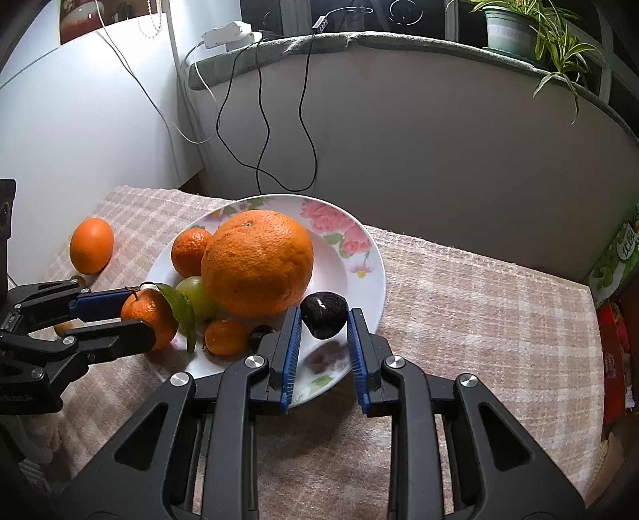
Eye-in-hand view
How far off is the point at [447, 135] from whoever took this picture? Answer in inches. It's roughly 14.5in from the lens.
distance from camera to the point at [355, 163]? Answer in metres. It's roughly 0.488m from the lens.
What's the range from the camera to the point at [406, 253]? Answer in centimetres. Its depth is about 20.2cm.
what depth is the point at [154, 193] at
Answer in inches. 12.8in, roughly.
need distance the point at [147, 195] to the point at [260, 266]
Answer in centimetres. Somewhere around 33.8cm.
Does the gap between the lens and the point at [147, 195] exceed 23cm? Yes.
